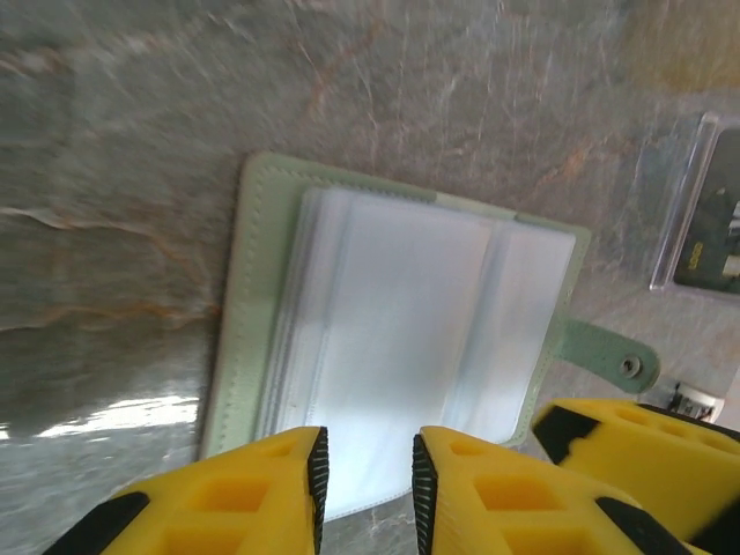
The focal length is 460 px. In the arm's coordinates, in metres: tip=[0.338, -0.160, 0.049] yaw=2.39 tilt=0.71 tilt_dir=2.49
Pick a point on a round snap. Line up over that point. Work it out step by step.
Round snap: at (630, 367)
Spot straight below the gripper: (282, 373)
Offset right in the image ≈ 0.144 m
Offset up in the image ≈ -0.044 m
Image right, in the arm's axes = (cos(yaw), sin(yaw)) = (cos(2.39), sin(2.39)) = (-0.731, 0.683)
Image up, in the arm's axes = (-sin(yaw), cos(yaw)) = (-0.683, -0.731)
Move = offset right × image right + offset up × image up = 0.144 × (-0.731, 0.683) + (-0.044) × (-0.683, -0.731) = (-0.075, 0.131) m
New position = tip + move = (0.338, -0.160) + (-0.075, 0.131) = (0.263, -0.029) m
Length of the move = √((-0.075)² + 0.131²) = 0.151 m
Already lined up (within 0.02 m)? 0.151 ≥ 0.02, so no
